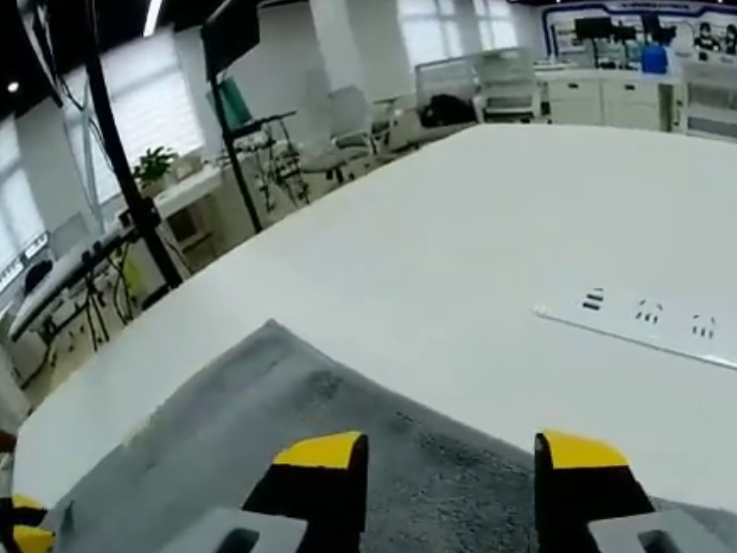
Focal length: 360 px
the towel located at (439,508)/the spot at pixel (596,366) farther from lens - The spot at pixel (596,366)
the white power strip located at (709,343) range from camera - 5.6 in
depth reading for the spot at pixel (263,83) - 157.3 in
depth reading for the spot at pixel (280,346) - 11.3 in
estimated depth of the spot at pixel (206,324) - 14.3 in
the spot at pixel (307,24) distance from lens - 158.3 in
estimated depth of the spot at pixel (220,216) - 120.4 in
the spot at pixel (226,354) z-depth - 11.9 in
